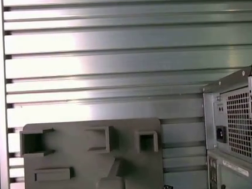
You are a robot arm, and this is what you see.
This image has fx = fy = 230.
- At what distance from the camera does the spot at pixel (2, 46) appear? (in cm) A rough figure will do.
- 40 cm
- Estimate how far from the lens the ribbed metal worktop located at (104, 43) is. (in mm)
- 391 mm
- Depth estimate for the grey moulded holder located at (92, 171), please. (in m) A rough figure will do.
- 0.36 m
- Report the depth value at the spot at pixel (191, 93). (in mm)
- 377 mm
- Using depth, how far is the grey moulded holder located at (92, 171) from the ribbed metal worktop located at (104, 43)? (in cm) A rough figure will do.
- 21 cm
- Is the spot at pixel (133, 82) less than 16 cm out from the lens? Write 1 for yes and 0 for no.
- 0
